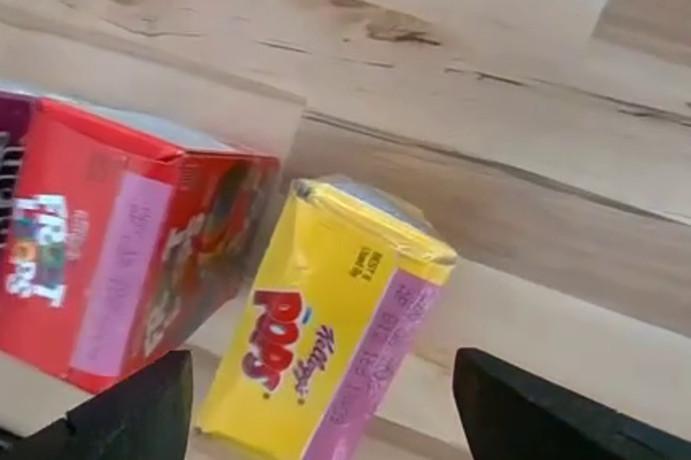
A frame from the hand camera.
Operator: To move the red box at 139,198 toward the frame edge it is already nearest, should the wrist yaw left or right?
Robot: right
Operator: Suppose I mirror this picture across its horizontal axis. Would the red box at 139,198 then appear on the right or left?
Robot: left
